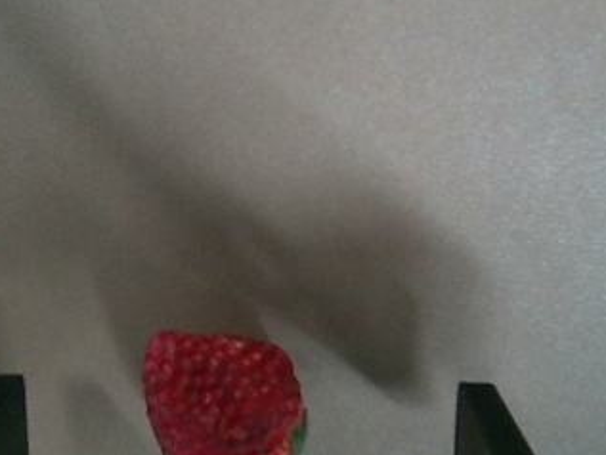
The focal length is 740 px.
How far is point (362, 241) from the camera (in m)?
0.15
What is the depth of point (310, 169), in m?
0.15
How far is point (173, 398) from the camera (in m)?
0.14
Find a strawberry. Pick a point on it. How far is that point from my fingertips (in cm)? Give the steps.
Where the fingertips would meet: at (242, 424), depth ≈ 16.4 cm
Strawberry: at (226, 404), depth ≈ 14.2 cm
Forward = object depth − fingertip depth = 14.2 − 16.4 = -2.2 cm
Right of the fingertips ≈ -0.2 cm
Down from the fingertips ≈ -1.2 cm
Distance = √(forward² + right² + down²) = √((-2.2)² + (-0.2)² + (-1.2)²) = 2.5 cm
